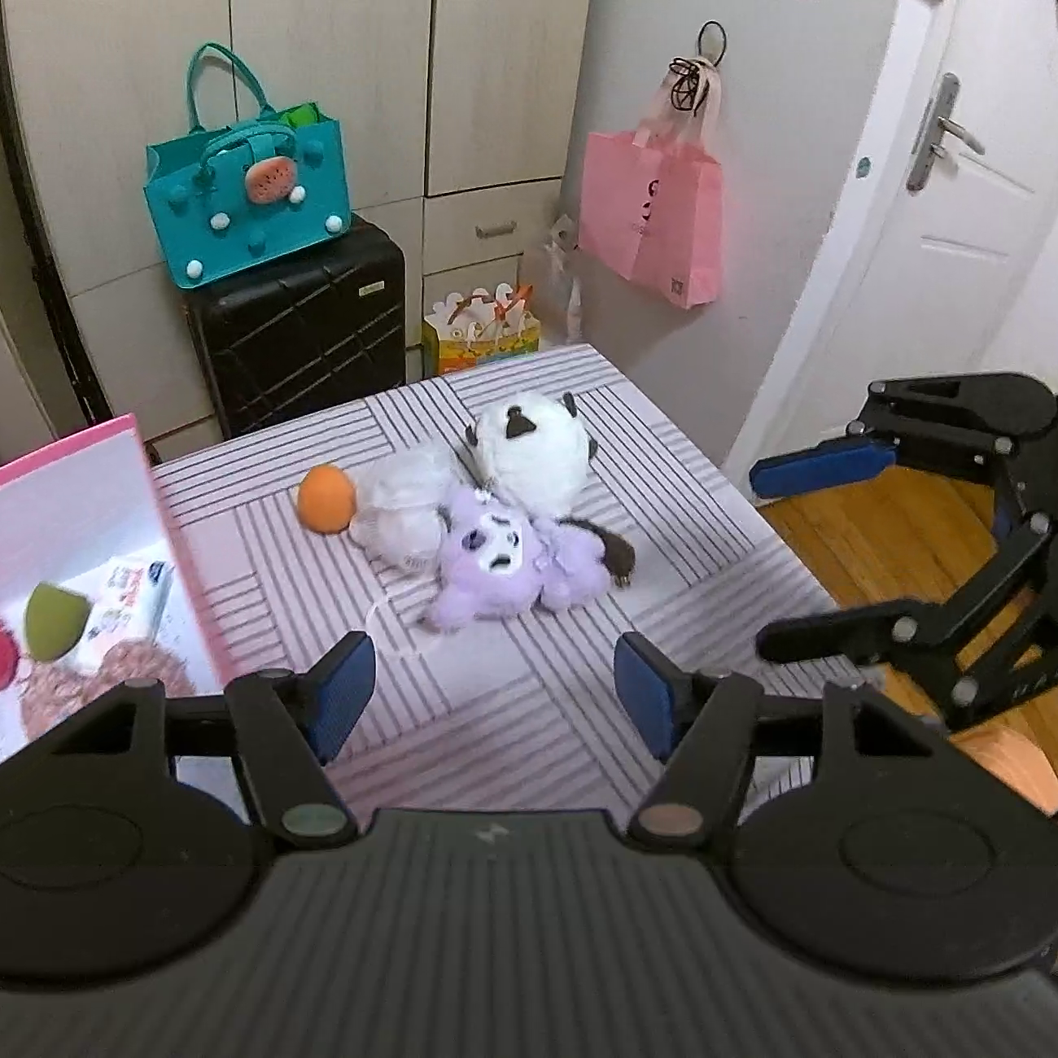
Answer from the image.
Q1. quick check: the purple plush located at (x=506, y=570) or the pink bag located at (x=648, y=211) closer to cam? Tell me briefly.
A1. The purple plush is closer to the camera.

Q2. How wide is the white plush located at (x=532, y=446), so I know how far to open the claw? A rough figure will do. Tell me briefly.
A2. I'd put it at 3 inches.

Q3. how far away is the white plush located at (x=532, y=446) from the camera in this shot
A rough figure will do. Tell me briefly.
A3. 15 inches from the camera.

Q4. depth of the teal bag located at (x=245, y=204)
A rough figure will do. Tell me briefly.
A4. Somewhere near 30 inches.

Q5. between the striped table located at (x=563, y=732) and the black suitcase located at (x=299, y=326) which is further from camera
Tell me briefly.
A5. The black suitcase is further away.

Q6. At what distance from the camera does the orange sponge located at (x=325, y=500) appear? A rough figure will do. Tell me briefly.
A6. 15 inches, roughly.

Q7. How do the tissue pack located at (x=129, y=588) and the pink box located at (x=1, y=487) compare, which is closer to the camera? Tell me briefly.
A7. The pink box is in front.

